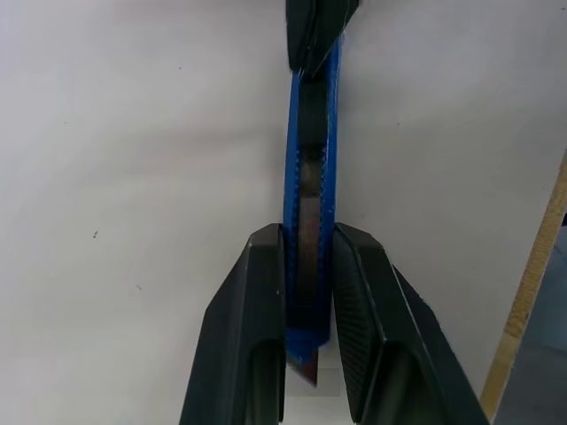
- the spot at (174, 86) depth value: 12.7 centimeters
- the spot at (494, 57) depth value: 10.6 centimeters
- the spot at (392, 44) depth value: 11.1 centimeters
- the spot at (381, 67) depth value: 10.9 centimeters
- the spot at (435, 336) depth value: 6.1 centimeters
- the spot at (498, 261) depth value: 9.3 centimeters
